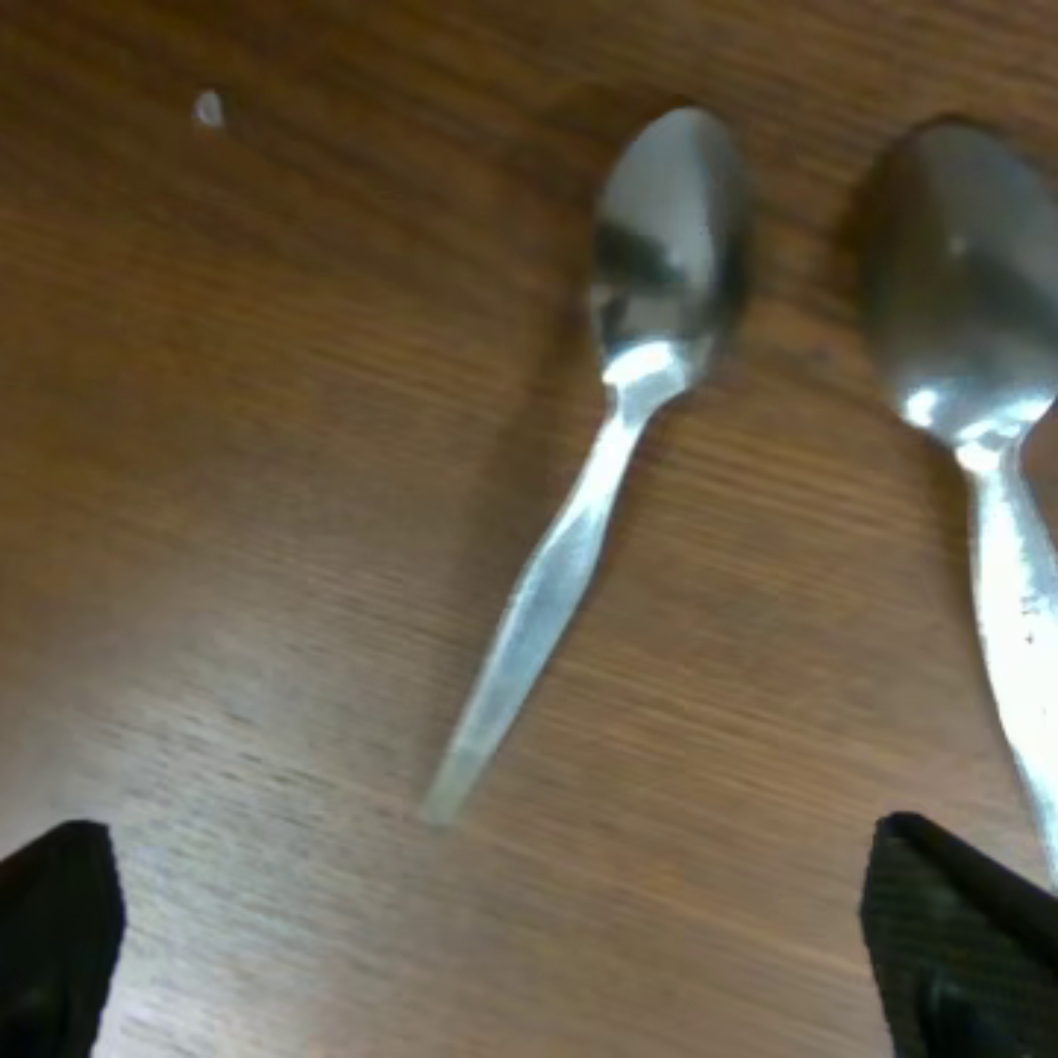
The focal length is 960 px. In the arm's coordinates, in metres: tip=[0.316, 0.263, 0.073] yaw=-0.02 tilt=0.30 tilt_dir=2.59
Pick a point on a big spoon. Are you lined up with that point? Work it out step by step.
Big spoon: at (677, 195)
Where the gripper would land: (611, 591)
Error right in the picture ≈ 0.008 m
Error up in the picture ≈ 0.066 m
Picture right, in the arm's axes = (cos(yaw), sin(yaw)) = (cos(-0.02), sin(-0.02)) = (1.000, -0.020)
Picture up, in the arm's axes = (-sin(yaw), cos(yaw)) = (0.020, 1.000)
Move = error right × picture right + error up × picture up = 0.008 × (1.000, -0.020) + 0.066 × (0.020, 1.000) = (0.009, 0.066) m
New position = tip + move = (0.316, 0.263) + (0.009, 0.066) = (0.325, 0.329) m
Distance to move = √(0.009² + 0.066²) = 0.067 m
Lined up (within 0.02 m)? 0.067 ≥ 0.02, so no
